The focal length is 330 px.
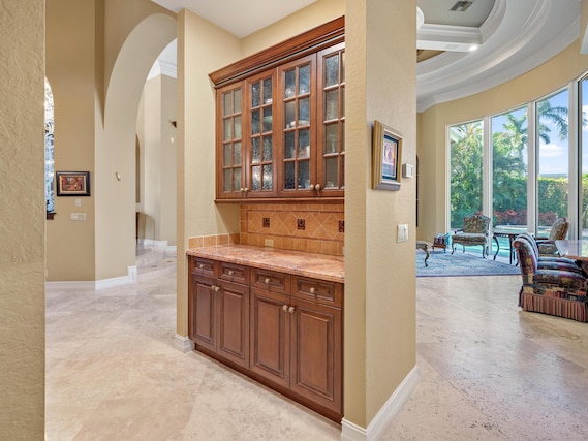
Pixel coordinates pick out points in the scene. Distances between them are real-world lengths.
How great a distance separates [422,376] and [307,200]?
5.32 feet

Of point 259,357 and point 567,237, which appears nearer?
point 259,357

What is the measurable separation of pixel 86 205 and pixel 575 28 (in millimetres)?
8165

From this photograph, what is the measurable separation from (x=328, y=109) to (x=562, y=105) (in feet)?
20.3

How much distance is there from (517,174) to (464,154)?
61.8 inches

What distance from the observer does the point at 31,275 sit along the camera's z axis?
0.90 metres

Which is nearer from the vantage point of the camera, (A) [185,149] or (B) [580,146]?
(A) [185,149]

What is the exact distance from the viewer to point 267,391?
2.31 m

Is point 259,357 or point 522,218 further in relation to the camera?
point 522,218

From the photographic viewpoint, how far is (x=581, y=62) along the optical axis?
5.41 meters

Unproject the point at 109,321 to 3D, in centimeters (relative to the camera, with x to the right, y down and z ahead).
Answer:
(-208, 114, 370)

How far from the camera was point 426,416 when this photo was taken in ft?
6.79

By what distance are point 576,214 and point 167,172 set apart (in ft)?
28.5

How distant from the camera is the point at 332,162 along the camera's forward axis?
2323 mm

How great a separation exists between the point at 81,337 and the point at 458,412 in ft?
11.0

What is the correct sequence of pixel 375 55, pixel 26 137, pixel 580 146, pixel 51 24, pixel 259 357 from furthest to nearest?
pixel 580 146 → pixel 51 24 → pixel 259 357 → pixel 375 55 → pixel 26 137

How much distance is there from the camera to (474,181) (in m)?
8.44

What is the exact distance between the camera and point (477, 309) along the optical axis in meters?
4.18

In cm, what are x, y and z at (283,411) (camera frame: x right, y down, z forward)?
(-7, 122, 210)

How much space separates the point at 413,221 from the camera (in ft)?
7.82

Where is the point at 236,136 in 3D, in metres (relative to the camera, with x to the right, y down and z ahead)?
(-0.53, -0.76, 2.99)

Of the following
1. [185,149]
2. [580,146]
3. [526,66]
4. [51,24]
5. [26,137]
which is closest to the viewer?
[26,137]

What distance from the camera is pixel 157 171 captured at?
8728 mm
